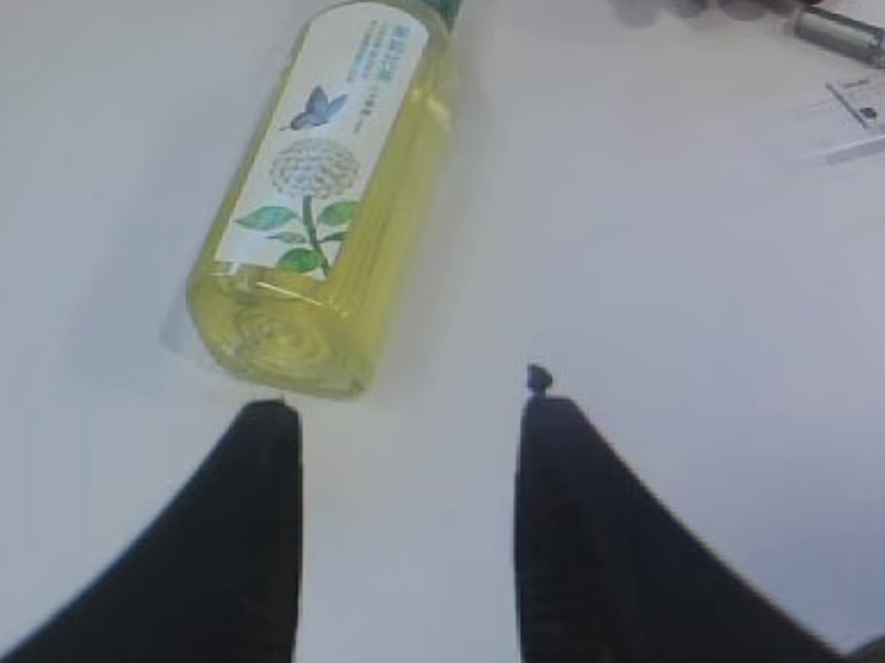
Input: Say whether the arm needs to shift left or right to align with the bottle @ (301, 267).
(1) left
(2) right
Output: 1
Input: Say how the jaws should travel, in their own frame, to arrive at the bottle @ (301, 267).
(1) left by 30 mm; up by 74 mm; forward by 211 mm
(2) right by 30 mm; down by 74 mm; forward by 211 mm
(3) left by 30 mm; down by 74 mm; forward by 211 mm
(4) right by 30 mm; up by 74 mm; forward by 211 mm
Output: 3
